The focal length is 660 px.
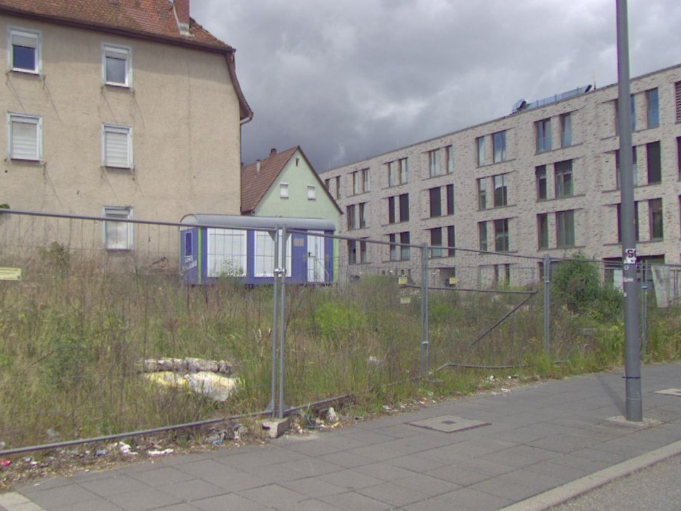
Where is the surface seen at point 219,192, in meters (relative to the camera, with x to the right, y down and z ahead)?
(-4.85, -2.44, 26.00)

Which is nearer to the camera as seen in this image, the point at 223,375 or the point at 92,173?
the point at 223,375

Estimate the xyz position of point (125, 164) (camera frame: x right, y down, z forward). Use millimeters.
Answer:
(-7994, -3290, 23667)

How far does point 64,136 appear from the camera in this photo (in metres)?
22.2

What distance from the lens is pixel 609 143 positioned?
155ft

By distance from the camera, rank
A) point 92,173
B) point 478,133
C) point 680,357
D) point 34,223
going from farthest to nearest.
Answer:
1. point 478,133
2. point 92,173
3. point 34,223
4. point 680,357

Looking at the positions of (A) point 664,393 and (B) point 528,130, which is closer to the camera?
(A) point 664,393

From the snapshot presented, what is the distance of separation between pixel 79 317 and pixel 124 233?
16.4 m

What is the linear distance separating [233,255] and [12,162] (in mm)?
8201

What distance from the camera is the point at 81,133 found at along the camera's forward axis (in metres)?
22.6

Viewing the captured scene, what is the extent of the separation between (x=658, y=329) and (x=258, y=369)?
34.7ft

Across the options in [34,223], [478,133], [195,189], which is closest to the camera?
[34,223]

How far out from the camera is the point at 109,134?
23326 millimetres

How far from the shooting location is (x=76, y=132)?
22504 mm

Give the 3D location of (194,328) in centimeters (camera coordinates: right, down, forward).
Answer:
(-224, 107, 985)

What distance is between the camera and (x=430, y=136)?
197 ft

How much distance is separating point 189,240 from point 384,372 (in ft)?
52.5

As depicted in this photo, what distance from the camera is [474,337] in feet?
42.2

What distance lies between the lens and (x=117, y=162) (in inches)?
924

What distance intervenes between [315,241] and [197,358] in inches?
686

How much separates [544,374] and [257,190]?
38.6 m

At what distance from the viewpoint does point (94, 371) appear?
6148 mm

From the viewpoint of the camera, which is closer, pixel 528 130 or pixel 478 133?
pixel 528 130
